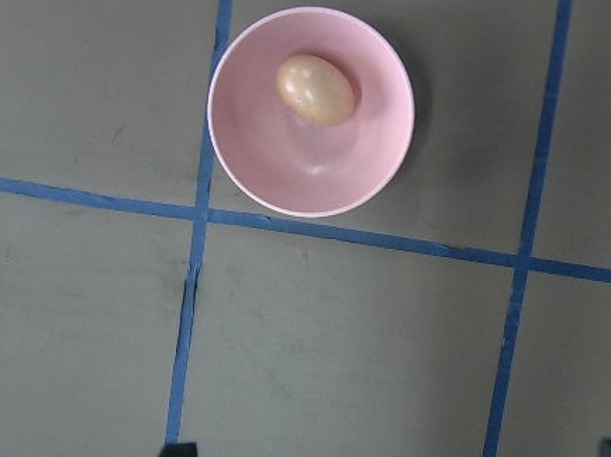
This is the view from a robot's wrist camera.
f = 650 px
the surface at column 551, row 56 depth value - 45 cm.
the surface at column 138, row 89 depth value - 49 cm.
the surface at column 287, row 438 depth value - 50 cm.
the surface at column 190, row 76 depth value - 49 cm.
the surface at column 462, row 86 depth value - 46 cm.
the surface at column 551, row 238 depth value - 46 cm.
